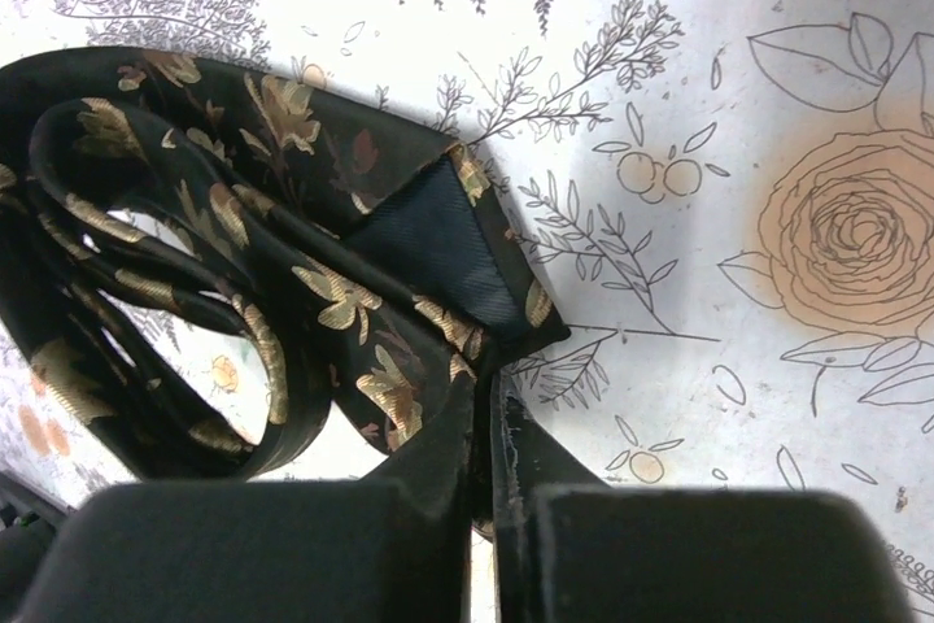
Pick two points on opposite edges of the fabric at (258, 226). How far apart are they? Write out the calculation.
Actual span: about 13.5 cm
Opposite edges: (22, 352), (437, 132)
Span in pixels = sqrt((437 - 22)^2 + (352 - 132)^2) = 470 px
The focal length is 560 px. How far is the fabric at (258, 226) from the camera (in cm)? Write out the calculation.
Distance from the camera = focal length * actual span / span in pixels = 560 * 13.5 / 470 = 16.1 cm
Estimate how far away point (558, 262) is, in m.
0.147
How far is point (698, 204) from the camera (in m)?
0.125
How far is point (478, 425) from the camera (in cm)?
11.1
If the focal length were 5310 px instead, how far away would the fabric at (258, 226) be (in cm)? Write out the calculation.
Distance from the camera = focal length * actual span / span in pixels = 5310 * 13.5 / 470 = 152.5 cm
